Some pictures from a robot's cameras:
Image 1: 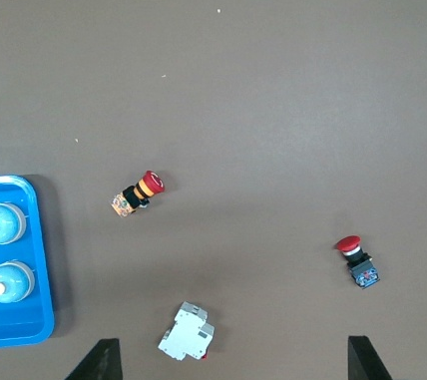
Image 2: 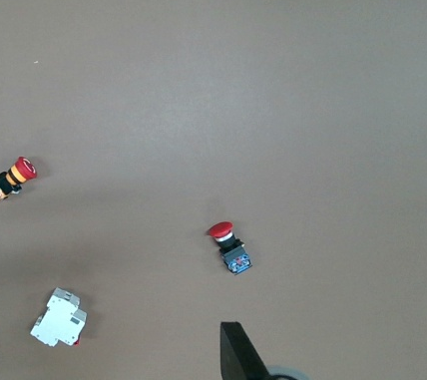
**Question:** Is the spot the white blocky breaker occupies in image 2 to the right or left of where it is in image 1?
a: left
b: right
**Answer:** a: left

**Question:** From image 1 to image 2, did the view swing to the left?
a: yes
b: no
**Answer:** b: no

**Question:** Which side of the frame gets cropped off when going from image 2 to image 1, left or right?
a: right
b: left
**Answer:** a: right

